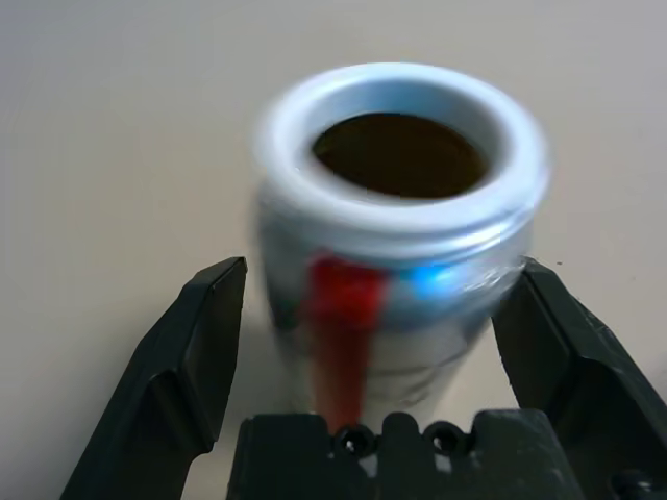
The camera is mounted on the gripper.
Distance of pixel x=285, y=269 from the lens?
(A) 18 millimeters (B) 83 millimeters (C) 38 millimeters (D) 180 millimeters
B
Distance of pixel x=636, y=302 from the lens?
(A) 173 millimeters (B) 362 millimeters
A
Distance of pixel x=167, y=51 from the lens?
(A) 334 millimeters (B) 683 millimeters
A
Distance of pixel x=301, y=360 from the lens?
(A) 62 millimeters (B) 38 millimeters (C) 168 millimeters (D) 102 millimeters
D
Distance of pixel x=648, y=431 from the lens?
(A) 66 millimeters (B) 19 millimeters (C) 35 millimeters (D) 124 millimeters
A
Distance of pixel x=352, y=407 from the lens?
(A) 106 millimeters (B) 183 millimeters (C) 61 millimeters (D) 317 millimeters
A
